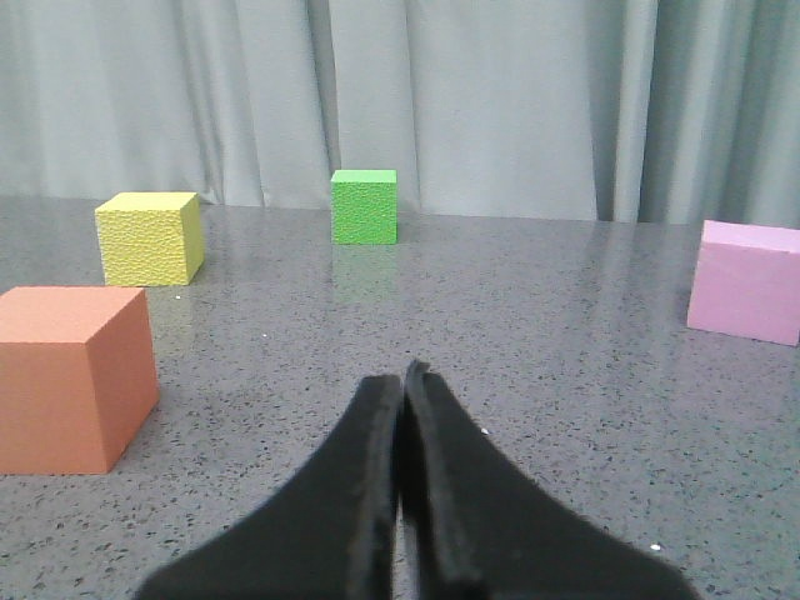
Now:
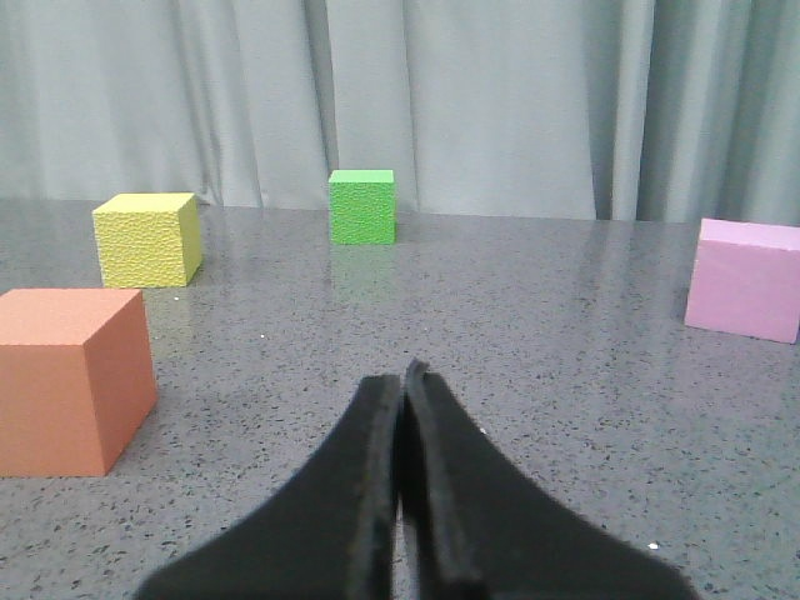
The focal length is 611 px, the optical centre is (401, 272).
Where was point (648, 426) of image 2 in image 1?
[650, 428]
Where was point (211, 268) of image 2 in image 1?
[213, 267]
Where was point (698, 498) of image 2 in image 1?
[700, 499]
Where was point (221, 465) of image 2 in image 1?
[223, 464]
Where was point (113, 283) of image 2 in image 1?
[115, 281]
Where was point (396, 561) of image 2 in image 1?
[398, 561]
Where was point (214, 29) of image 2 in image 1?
[217, 28]
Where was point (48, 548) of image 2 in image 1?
[50, 545]
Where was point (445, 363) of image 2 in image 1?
[447, 363]
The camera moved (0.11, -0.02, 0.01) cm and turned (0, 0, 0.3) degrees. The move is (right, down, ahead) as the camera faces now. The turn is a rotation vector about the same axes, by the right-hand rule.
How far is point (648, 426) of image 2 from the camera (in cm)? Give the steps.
Match in image 1: (650, 428)
Lens distortion: small
Corrected for the turn = (650, 428) rotated by (0, 0, -0.3) degrees = (651, 427)
Disparity in x = 651 - 648 = 3 px, too small to triangulate
Depth ≈ 29.4 cm
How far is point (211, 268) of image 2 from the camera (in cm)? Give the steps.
Match in image 1: (213, 267)
Lens distortion: small
Corrected for the turn = (213, 267) rotated by (0, 0, -0.3) degrees = (213, 268)
Disparity in x = 213 - 211 = 2 px, too small to triangulate
Depth ≈ 51.5 cm
